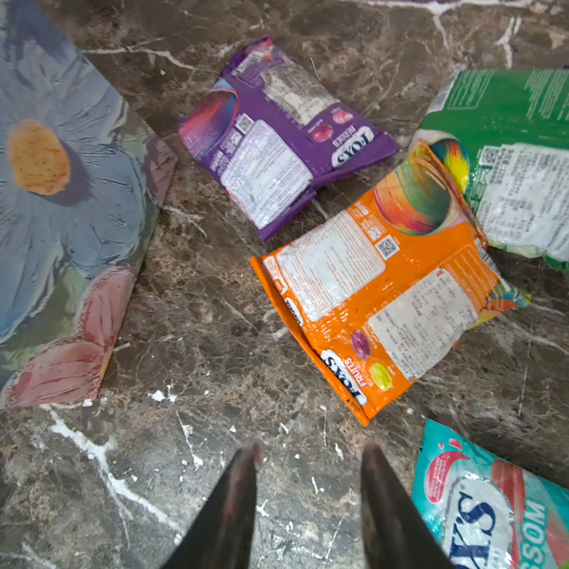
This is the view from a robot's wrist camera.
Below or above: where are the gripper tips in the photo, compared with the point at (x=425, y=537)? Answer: Above.
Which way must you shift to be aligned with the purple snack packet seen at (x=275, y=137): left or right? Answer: Left.
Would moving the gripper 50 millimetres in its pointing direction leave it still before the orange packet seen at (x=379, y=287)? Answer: Yes.
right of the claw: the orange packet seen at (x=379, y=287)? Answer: Yes.
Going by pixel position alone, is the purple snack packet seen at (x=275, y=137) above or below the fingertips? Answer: Above.
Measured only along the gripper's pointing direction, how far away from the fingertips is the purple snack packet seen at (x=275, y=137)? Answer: 8.0 inches.
